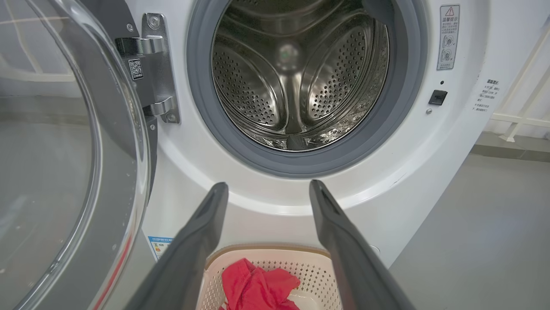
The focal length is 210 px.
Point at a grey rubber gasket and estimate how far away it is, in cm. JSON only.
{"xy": [321, 162], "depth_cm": 37.3}
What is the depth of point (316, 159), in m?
0.383
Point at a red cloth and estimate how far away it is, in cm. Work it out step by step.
Position in the image: (256, 289)
Opposite edges: (223, 284), (299, 284)
Size in the image = 299 - 223 = 76 px
Real size ~ 15.0 cm
Depth = focal length * real size / size in the image = 210 * 15.0 / 76 = 41.4 cm
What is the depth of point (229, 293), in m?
0.387
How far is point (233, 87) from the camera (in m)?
0.646
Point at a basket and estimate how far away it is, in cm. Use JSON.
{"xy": [306, 261], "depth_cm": 44.1}
